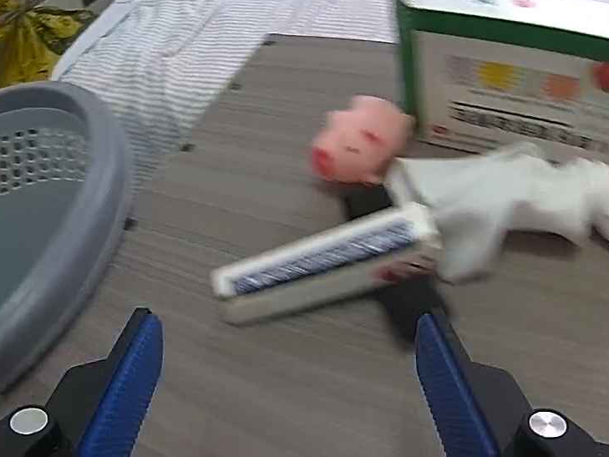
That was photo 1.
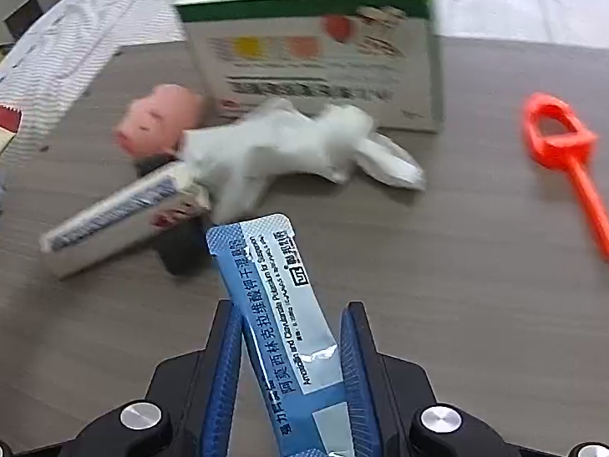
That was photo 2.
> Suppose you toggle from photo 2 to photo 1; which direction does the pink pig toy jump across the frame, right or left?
Right
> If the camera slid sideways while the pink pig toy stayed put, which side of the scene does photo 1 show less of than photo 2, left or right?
Right
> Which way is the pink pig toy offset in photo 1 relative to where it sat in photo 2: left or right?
Right
